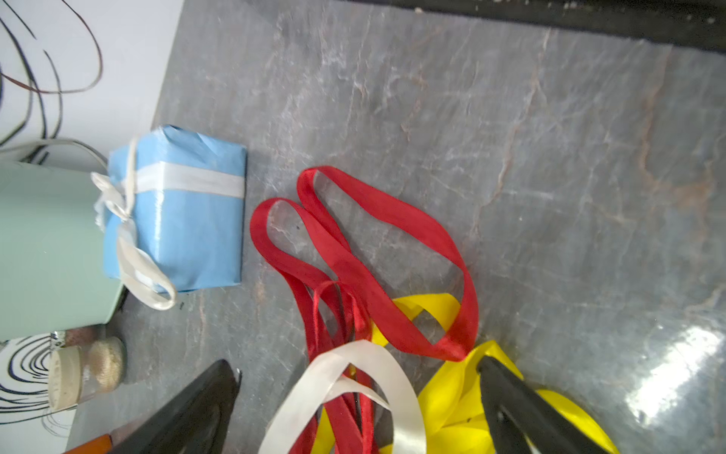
Operator: If a robot correctly reported which side of the white ribbon at [321, 383] the yellow ribbon at [450, 399] is on, what did it report, left or right?
Robot: Right.
Operator: If the image were flipped vertically, which would be further left, the white ribbon at [321, 383] or the yellow ribbon at [450, 399]?
Robot: The white ribbon.
Operator: If the robot must leave behind whichever item appears nearer the top of the photo, which of the red ribbon at [366, 303] or the yellow ribbon at [450, 399] does it take?
Robot: The yellow ribbon.
